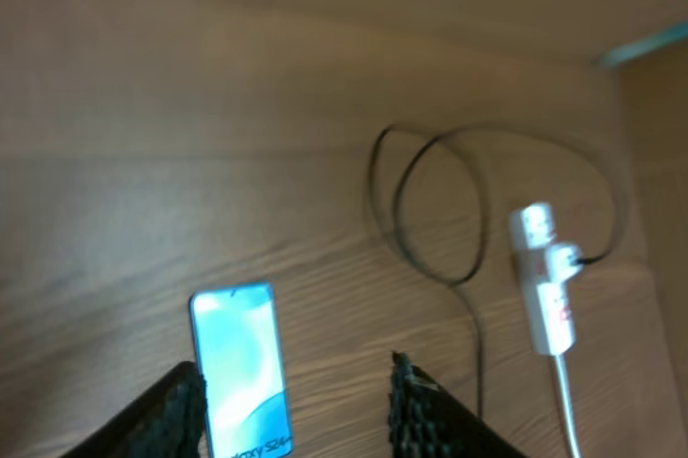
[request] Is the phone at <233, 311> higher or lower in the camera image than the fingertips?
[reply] Higher
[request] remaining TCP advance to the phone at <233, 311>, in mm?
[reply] 235 millimetres
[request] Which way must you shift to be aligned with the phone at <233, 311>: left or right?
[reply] Left
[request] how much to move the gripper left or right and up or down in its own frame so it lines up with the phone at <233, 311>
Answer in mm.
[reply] Left by 61 millimetres, then down by 154 millimetres
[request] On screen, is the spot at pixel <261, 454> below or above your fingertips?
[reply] Below
